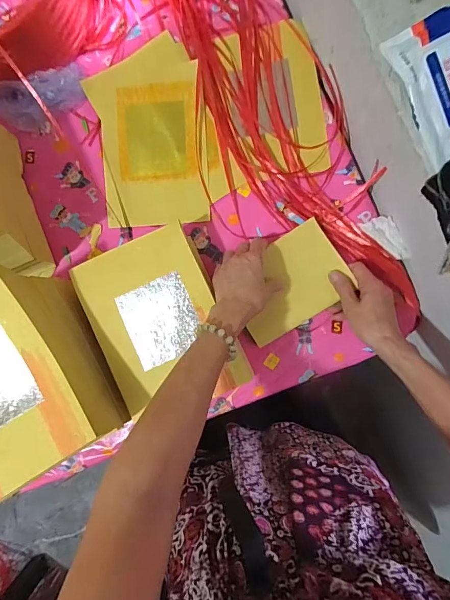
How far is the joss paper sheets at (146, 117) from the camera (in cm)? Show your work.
Edges: (164, 31), (183, 224)
Real size ≈ 29.2 cm
Size in pixels = √((183 - 164)² + (224 - 31)²) = 194 px
Focal length ≈ 390 px
Depth = focal length × real size / size in pixels = 390 × 29.2 / 194 = 58.7 cm
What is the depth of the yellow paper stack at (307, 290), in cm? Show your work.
Edges: (246, 327), (347, 265)
Real size ≈ 16.8 cm
Size in pixels = √((347 - 246)² + (327 - 265)²) = 119 px
Depth = focal length × real size / size in pixels = 390 × 16.8 / 119 = 55.1 cm
